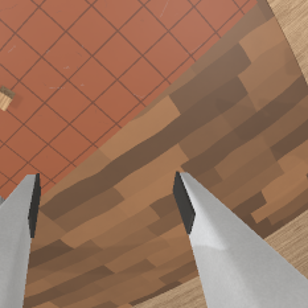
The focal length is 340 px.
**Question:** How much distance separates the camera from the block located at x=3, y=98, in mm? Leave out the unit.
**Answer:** 367

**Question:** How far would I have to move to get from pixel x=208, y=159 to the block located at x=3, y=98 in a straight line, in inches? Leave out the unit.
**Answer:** 11.5

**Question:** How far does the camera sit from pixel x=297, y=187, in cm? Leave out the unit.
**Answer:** 55.7

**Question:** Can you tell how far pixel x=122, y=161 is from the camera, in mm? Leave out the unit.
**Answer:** 465

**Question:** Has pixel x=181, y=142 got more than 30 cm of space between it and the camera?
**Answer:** yes

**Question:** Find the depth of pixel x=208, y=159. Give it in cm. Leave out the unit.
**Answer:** 48.7

